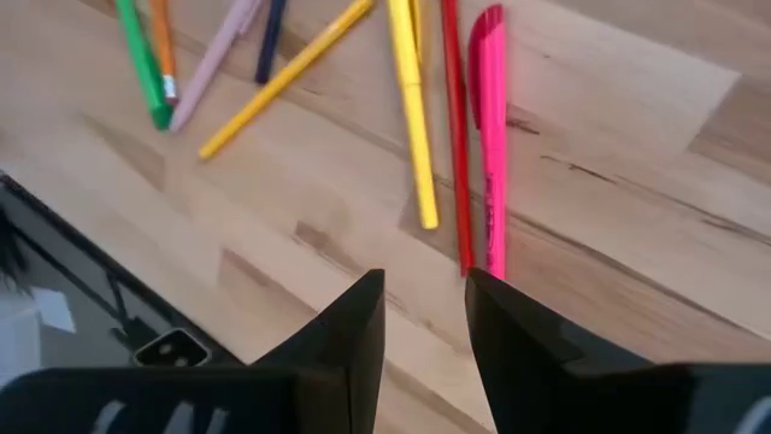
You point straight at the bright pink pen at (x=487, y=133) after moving 3cm right and 3cm up.
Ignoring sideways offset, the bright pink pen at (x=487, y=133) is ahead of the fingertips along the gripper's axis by 9cm.
